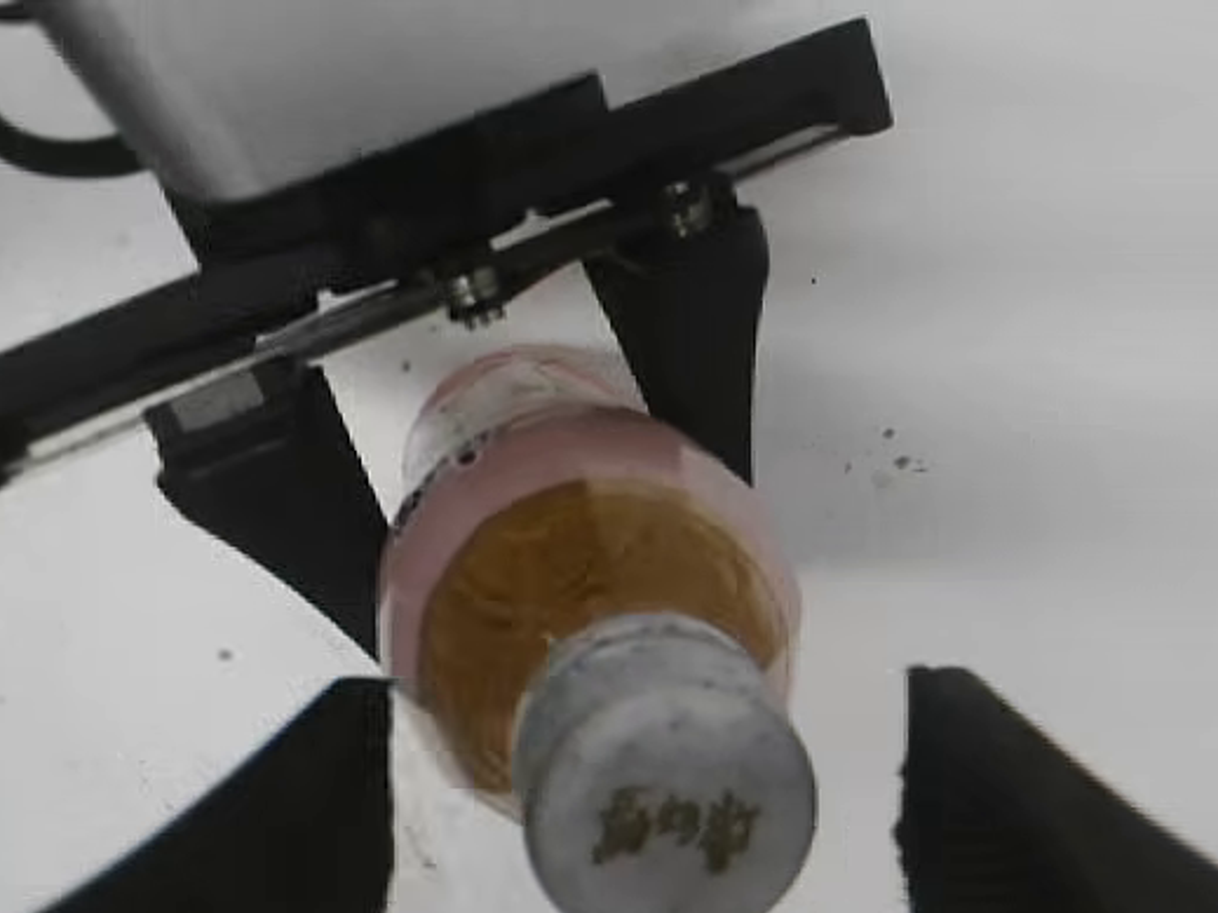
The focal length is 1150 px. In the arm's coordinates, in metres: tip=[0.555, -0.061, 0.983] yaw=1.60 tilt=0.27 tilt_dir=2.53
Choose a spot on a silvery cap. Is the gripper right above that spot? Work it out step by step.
Silvery cap: pixel (667, 813)
Where the gripper would land: (656, 760)
Gap right in the image ~ -0.001 m
Gap up in the image ~ 0.000 m
Image right, in the arm's axes = (cos(yaw), sin(yaw)) = (cos(1.60), sin(1.60)) = (-0.029, 1.000)
Image up, in the arm's axes = (-sin(yaw), cos(yaw)) = (-1.000, -0.029)
Move = gap right * image right + gap up * image up = -0.001 * (-0.029, 1.000) + 0.000 * (-1.000, -0.029) = (0.000, -0.001) m
New position = tip + move = (0.555, -0.061) + (0.000, -0.001) = (0.555, -0.062) m
Length of the move = sqrt(0.000**2 + (-0.001)**2) = 0.001 m
Lined up (within 0.02 m)? 0.001 < 0.02, so yes
